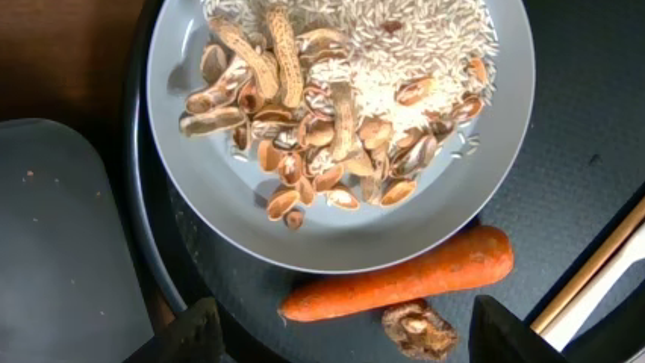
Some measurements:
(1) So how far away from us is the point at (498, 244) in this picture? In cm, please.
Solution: The point at (498, 244) sits about 26.0 cm away.
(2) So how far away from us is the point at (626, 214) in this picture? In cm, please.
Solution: The point at (626, 214) sits about 29.8 cm away.
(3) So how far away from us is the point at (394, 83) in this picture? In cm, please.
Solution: The point at (394, 83) sits about 22.9 cm away.
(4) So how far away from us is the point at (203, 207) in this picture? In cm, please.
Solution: The point at (203, 207) sits about 24.2 cm away.
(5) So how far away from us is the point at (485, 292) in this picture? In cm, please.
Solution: The point at (485, 292) sits about 30.6 cm away.
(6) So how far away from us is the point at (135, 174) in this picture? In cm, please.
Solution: The point at (135, 174) sits about 23.2 cm away.
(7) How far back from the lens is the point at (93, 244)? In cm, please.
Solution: Looks like 26.2 cm.
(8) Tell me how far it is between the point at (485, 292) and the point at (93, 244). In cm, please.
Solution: Roughly 22.7 cm in a straight line.
